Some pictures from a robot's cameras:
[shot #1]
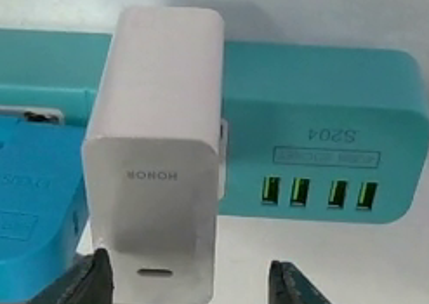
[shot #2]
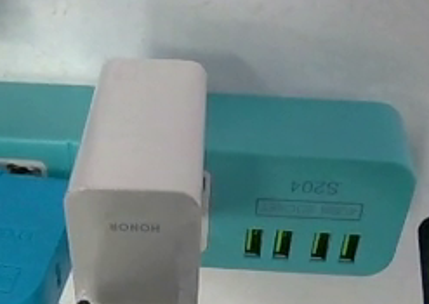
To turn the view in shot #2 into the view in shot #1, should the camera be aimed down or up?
down
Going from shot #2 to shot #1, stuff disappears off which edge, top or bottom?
top
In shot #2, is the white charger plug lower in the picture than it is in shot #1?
yes
